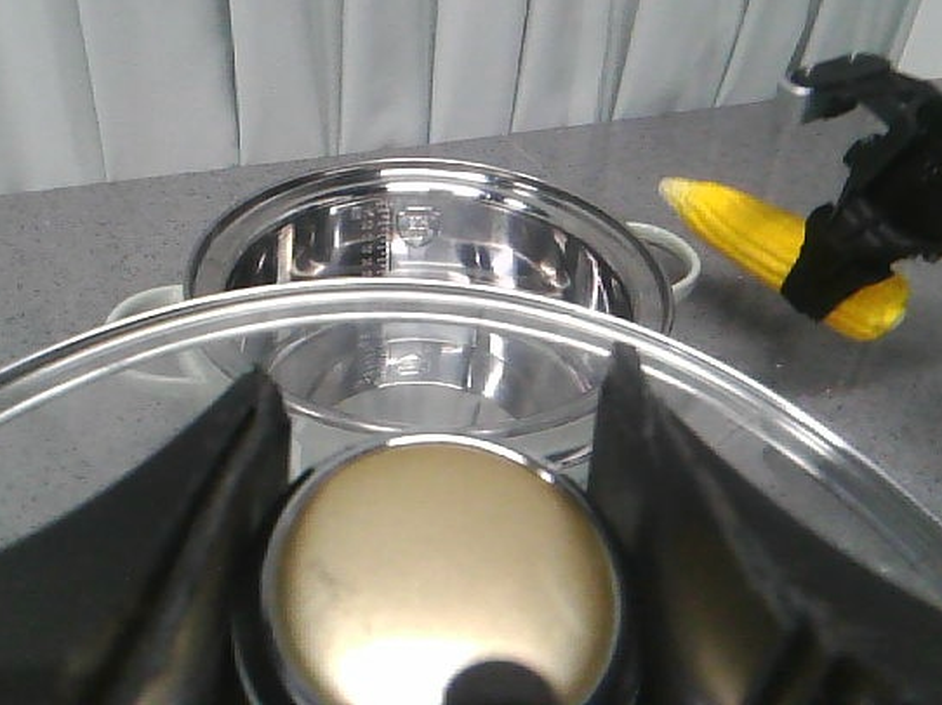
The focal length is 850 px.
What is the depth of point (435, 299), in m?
0.205
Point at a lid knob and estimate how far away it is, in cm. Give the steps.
Pixel: (449, 584)
Endpoints: (261, 570), (621, 570)
Apparent size = 621 − 261 = 360 px
Real size ≈ 3.9 cm
Distance from the camera = focal length × real size / apparent size = 850 × 3.9 / 360 = 9.2 cm
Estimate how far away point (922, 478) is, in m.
0.506
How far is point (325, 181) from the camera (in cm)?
49.7
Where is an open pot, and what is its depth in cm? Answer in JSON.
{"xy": [423, 228], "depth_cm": 52.5}
